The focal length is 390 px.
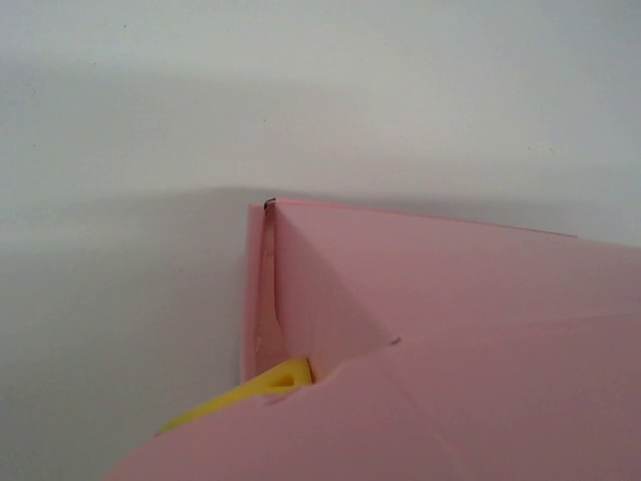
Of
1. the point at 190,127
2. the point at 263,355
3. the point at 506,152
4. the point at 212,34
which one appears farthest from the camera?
the point at 506,152

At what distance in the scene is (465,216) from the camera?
210 mm

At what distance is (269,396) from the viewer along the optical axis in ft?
0.244

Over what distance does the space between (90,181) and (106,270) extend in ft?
0.124

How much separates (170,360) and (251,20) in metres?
0.178

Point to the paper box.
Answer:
(451,331)

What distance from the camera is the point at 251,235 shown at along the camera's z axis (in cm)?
16.8

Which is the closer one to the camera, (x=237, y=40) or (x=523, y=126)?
(x=237, y=40)

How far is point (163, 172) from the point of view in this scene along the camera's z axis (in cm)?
16.7

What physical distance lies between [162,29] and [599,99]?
0.996 ft

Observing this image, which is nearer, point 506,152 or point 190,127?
point 190,127

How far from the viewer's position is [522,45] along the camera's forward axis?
0.931 feet

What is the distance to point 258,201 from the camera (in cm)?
17.6

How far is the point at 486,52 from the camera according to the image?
268mm

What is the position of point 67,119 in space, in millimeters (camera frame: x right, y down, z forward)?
(-104, -50, 162)

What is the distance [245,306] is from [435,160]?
0.132 meters

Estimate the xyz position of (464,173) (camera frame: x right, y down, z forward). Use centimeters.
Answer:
(8.3, -3.8, 22.1)

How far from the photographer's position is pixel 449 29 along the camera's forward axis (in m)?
0.264
